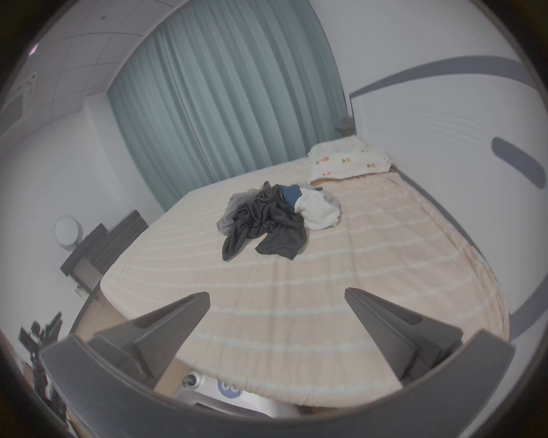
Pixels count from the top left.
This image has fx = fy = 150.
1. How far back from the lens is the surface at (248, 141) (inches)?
That's 60.4 inches.
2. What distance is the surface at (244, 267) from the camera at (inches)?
17.5 inches from the camera.
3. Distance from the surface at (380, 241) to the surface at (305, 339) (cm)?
Around 31.1 centimetres.
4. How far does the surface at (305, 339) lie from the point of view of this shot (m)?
0.234 metres from the camera.
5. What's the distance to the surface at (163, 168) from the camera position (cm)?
Depth: 195.2 centimetres.
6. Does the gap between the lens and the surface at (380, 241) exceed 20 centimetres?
yep
